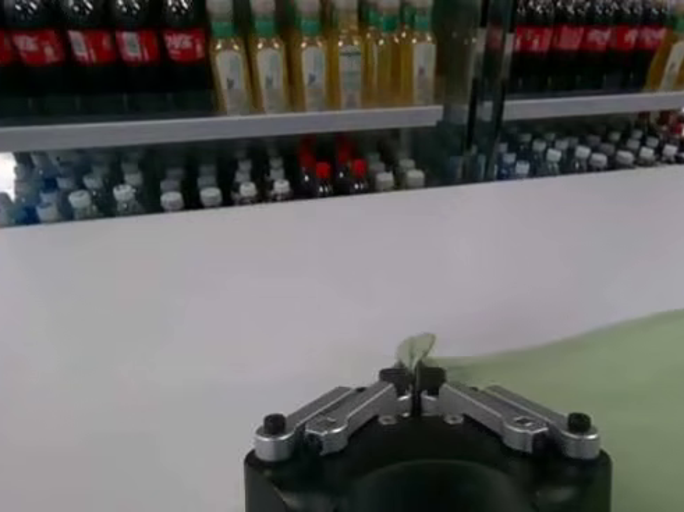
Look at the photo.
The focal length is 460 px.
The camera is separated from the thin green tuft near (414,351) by 24 cm.
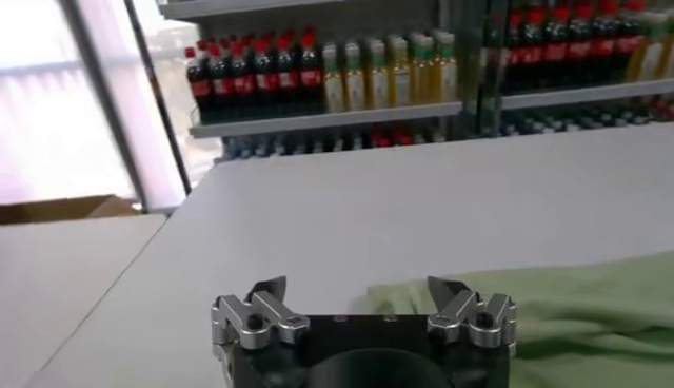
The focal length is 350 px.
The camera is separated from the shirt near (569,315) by 27 cm.
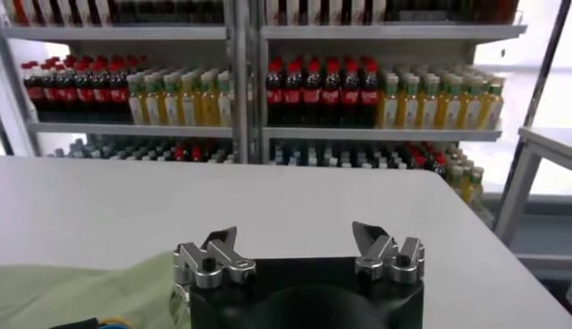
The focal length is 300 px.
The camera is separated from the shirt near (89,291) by 32 cm.
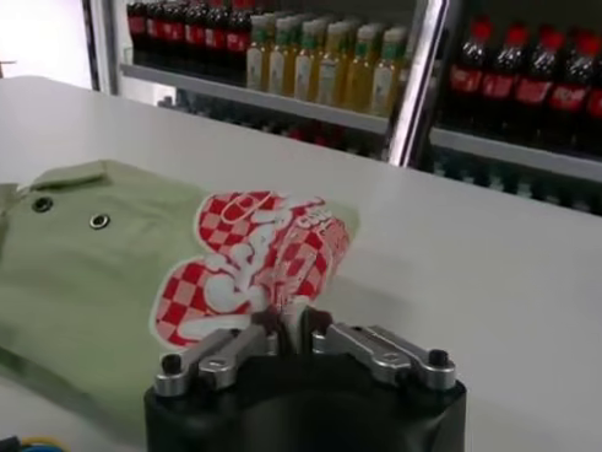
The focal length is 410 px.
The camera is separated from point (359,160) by 56 cm.
